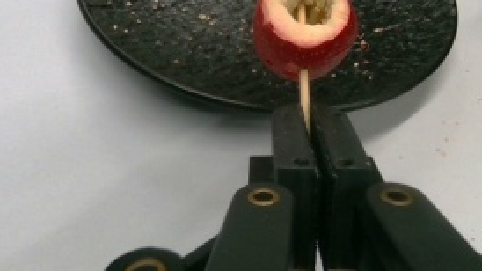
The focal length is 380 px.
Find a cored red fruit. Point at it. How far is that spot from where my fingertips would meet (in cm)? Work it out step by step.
Where the fingertips would meet: at (298, 140), depth ≈ 11.4 cm
Cored red fruit: at (308, 44), depth ≈ 9.0 cm
Forward = object depth - fingertip depth = 9.0 - 11.4 = -2.4 cm
Right of the fingertips ≈ 0.0 cm
Down from the fingertips ≈ -2.4 cm
Total distance = √(forward² + right² + down²) = √((-2.4)² + 0.0² + (-2.4)²) = 3.4 cm
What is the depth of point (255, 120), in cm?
17.7
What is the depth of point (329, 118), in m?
0.097
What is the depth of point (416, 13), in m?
0.214
